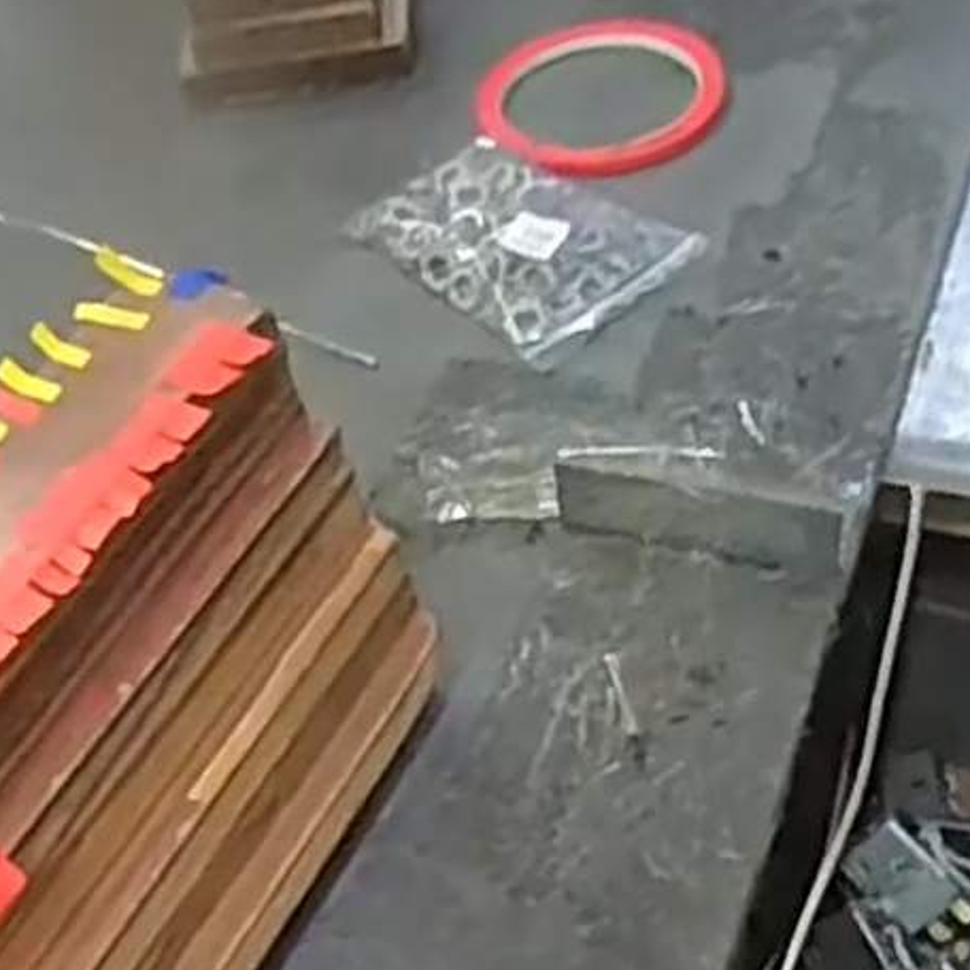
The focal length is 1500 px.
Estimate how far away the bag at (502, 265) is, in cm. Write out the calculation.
Opposite edges: (346, 228), (703, 243)
Physical size ≈ 13.0 cm
Size in the image = √((703 − 346)² + (243 − 228)²) = 357 px
Depth = focal length × physical size / size in the image = 1500 × 13.0 / 357 = 54.6 cm
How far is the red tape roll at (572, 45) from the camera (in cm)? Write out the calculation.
Opposite edges: (477, 131), (726, 69)
Physical size ≈ 10.1 cm
Size in the image = √((726 − 477)² + (131 − 69)²) = 257 px
Depth = focal length × physical size / size in the image = 1500 × 10.1 / 257 = 58.9 cm
